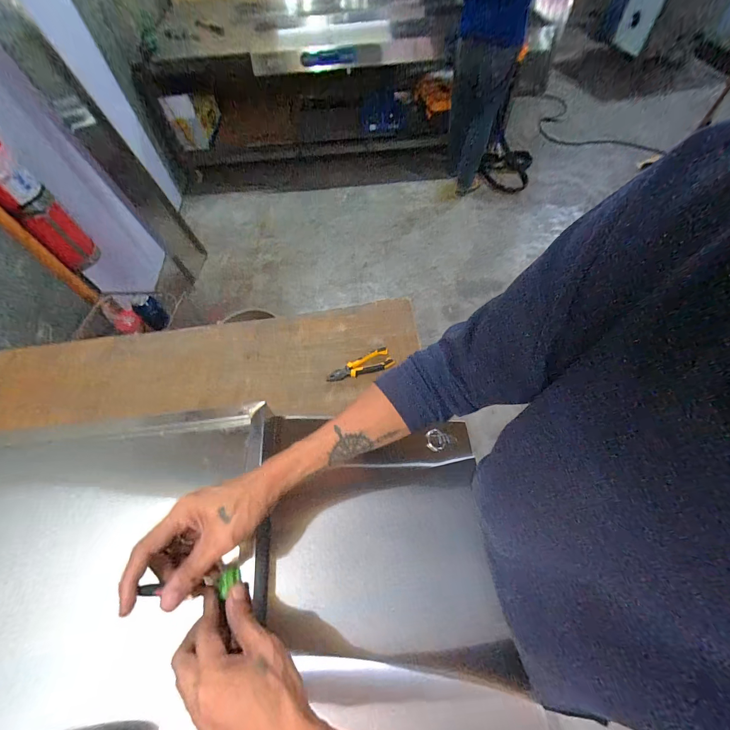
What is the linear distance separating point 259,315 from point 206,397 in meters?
0.793

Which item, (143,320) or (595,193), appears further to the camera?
(595,193)

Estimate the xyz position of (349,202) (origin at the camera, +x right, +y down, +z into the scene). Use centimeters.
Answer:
(-10.7, -108.4, 221.2)

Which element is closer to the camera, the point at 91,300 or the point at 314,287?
the point at 91,300

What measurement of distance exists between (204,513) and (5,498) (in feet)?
1.240

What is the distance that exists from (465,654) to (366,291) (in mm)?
1615

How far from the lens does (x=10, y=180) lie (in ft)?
3.447

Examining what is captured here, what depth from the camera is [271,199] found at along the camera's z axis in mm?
2275

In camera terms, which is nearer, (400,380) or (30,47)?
(400,380)

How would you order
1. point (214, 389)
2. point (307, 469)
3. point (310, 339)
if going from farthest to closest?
point (310, 339), point (214, 389), point (307, 469)

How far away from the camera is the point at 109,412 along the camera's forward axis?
78.1cm

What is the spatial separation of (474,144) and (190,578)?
2905mm

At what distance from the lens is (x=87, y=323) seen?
114.5 centimetres

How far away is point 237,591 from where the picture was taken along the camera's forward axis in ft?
1.104

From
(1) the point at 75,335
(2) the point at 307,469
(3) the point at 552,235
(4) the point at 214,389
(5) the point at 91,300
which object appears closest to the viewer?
(2) the point at 307,469

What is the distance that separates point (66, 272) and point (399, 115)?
219.2 centimetres

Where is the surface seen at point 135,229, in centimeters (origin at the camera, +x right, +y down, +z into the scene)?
(-110.4, -65.1, 159.3)

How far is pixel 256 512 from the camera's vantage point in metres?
0.334

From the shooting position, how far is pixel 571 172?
7.461 ft

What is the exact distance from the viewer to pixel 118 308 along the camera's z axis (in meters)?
1.245

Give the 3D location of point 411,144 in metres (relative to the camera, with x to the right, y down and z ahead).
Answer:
(0.303, -1.445, 2.168)

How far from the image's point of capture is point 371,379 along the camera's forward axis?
29.56 inches

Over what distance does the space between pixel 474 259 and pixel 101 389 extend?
6.014 ft
